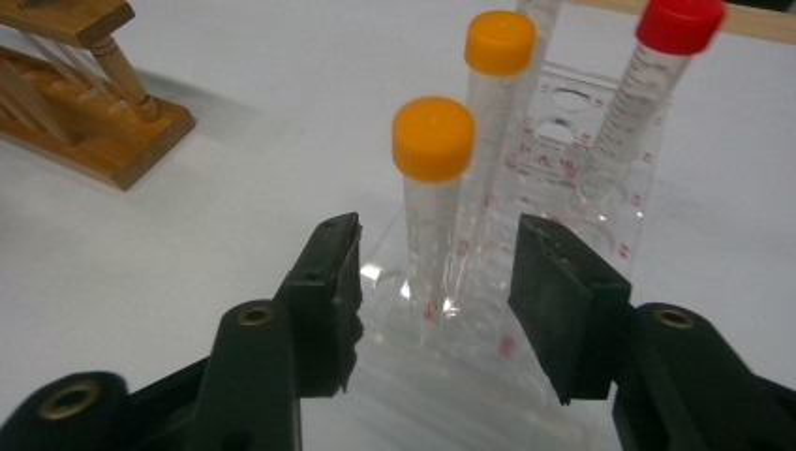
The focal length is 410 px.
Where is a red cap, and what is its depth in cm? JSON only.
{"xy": [678, 25], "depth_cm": 11.5}
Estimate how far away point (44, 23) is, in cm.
20.6
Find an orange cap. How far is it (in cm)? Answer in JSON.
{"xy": [432, 123], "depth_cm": 9.9}
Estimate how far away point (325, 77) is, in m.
0.311
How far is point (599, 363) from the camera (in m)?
0.074
